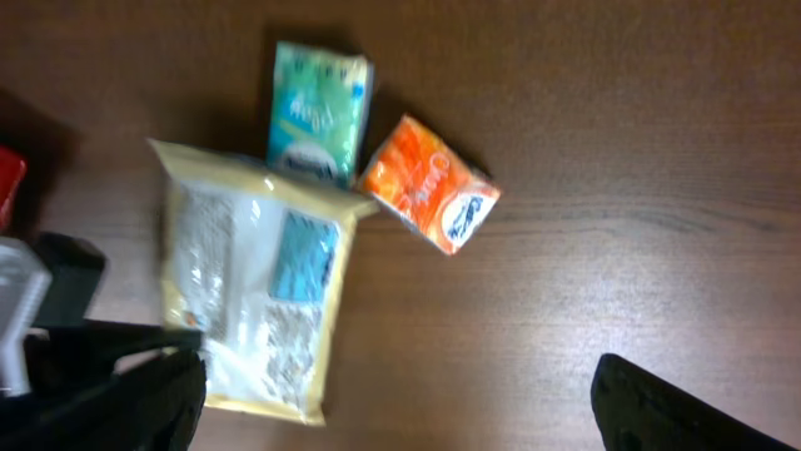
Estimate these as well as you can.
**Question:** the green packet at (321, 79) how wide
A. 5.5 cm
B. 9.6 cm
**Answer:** A

